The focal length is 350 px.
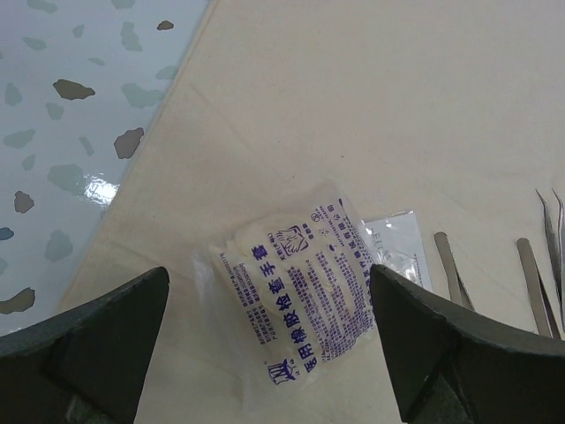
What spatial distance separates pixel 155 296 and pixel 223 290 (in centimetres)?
4.6

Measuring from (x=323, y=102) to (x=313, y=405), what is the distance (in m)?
0.188

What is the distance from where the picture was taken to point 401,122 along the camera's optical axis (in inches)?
9.77

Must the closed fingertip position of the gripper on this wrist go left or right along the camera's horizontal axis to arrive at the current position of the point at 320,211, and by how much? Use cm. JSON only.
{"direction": "right", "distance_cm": 2.7}

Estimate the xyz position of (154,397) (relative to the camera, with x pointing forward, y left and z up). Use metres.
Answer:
(0.170, 0.066, -0.091)

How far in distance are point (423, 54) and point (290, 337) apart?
233 mm

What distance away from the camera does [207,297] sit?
18.1 centimetres

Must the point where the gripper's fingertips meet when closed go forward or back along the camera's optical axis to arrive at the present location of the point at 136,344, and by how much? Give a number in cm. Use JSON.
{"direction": "back", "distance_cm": 3.4}

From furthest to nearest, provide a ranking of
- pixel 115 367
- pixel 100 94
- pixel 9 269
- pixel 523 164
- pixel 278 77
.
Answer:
pixel 523 164
pixel 278 77
pixel 100 94
pixel 9 269
pixel 115 367

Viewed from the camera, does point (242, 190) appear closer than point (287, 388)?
No

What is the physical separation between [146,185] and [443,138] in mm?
212

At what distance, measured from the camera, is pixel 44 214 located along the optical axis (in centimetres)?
16.9

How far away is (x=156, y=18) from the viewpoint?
8.03 inches

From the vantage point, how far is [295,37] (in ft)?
0.757

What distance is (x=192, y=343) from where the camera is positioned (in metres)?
0.180

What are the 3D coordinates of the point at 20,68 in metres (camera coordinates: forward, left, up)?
(0.177, 0.139, 0.076)

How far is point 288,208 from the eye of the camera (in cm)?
20.8

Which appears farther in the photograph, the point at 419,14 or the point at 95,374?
the point at 419,14

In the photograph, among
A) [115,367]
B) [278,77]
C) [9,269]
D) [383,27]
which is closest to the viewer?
[115,367]

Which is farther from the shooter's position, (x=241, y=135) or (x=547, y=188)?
(x=547, y=188)

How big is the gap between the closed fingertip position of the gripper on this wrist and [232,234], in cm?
4.1

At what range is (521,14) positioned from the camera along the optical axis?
1.029 ft

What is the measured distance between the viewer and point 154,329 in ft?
0.434

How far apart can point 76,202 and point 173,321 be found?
0.079 meters

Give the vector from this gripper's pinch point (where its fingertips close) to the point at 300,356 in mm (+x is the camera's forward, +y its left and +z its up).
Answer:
(24, -14, -47)

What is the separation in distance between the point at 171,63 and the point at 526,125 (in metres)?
0.288

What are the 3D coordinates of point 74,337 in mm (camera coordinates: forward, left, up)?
(80, 50, -29)
